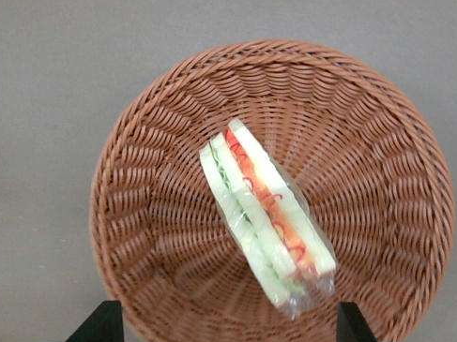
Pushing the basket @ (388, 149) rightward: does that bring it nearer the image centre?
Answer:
No
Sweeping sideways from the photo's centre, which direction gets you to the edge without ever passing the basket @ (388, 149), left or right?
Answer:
Left
